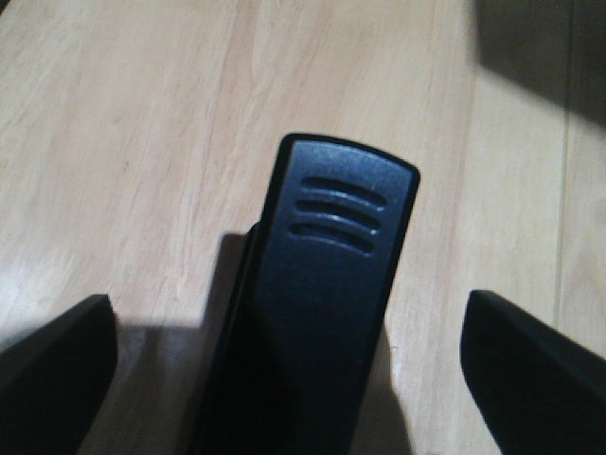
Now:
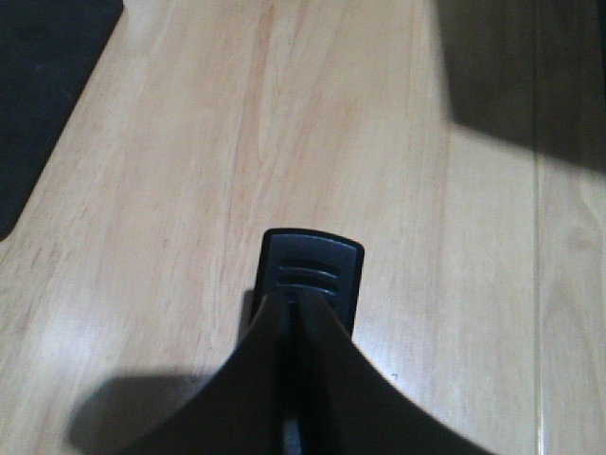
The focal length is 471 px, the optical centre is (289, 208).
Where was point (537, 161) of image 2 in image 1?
[568, 121]
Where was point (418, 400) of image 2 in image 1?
[421, 379]
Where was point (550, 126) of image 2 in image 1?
[584, 84]
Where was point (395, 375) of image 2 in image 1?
[395, 348]
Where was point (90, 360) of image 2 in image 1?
[16, 302]
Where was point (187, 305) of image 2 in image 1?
[150, 245]
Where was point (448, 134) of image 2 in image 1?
[474, 78]
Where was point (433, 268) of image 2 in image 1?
[446, 229]
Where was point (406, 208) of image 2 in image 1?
[421, 156]
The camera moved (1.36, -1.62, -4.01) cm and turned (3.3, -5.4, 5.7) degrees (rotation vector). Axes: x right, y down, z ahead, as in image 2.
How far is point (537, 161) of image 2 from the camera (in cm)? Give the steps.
Match in image 1: (568, 121)
Lens distortion: small
Corrected for the turn = (568, 121) rotated by (-3.3, 5.4, -5.7) degrees = (619, 113)
Disparity in x = 619 - 537 = 82 px
Pixels from centre = 619 - 289 = 330 px
Depth = (focal length * move right - pixels from centre * move ahead) / disparity = (471 * 1.36 - 330 * (-4.01)) / 82 = (640.56 - (-1323.3)) / 82 = 1963.86 / 82 = 23.9 cm
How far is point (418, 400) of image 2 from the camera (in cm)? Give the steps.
Match in image 1: (421, 379)
Lens distortion: small
Corrected for the turn = (421, 379) rotated by (-3.3, 5.4, -5.7) degrees = (493, 400)
Disparity in x = 493 - 418 = 75 px
Pixels from centre = 493 - 289 = 204 px
Depth = (focal length * move right - pixels from centre * move ahead) / disparity = (471 * 1.36 - 204 * (-4.01)) / 75 = (640.56 - (-818.04)) / 75 = 1458.6 / 75 = 19.4 cm
